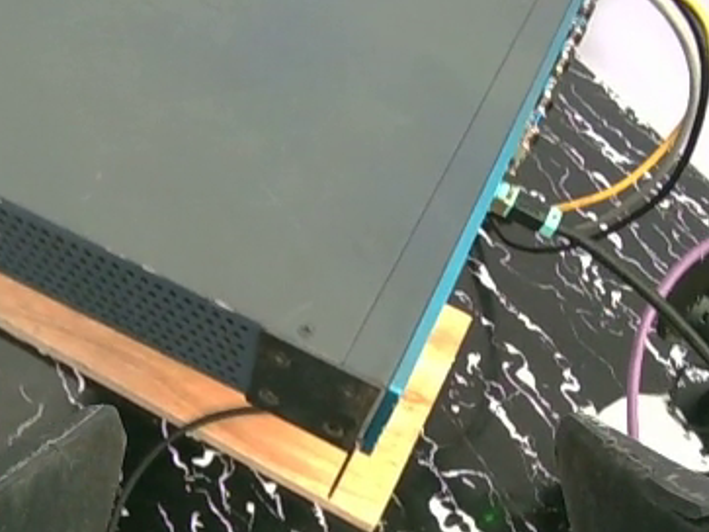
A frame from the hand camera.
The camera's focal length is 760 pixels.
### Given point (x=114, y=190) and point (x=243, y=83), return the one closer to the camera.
point (x=114, y=190)

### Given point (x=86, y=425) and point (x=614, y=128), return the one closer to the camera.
point (x=86, y=425)

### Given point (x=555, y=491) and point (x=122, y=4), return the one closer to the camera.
point (x=122, y=4)

